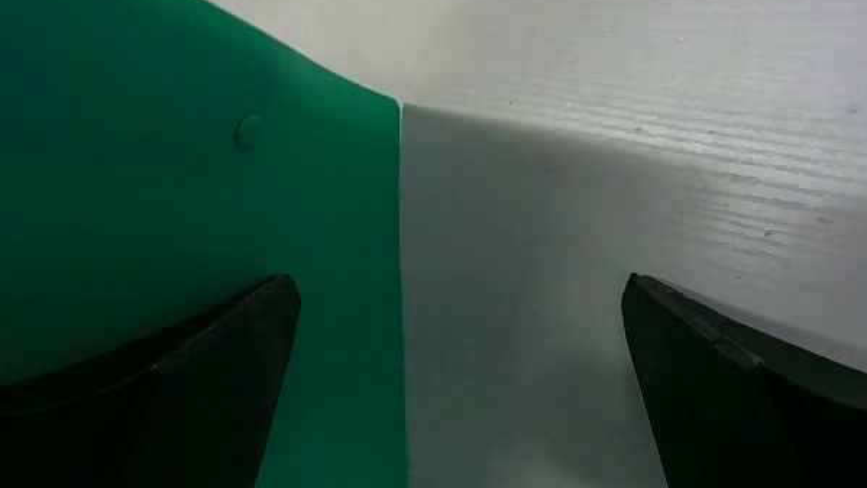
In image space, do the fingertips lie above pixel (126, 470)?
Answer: Yes
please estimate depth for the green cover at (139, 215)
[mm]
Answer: About 102 mm
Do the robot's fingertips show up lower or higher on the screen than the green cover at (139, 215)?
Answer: Lower
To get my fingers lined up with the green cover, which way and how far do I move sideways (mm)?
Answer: Left: 57 mm
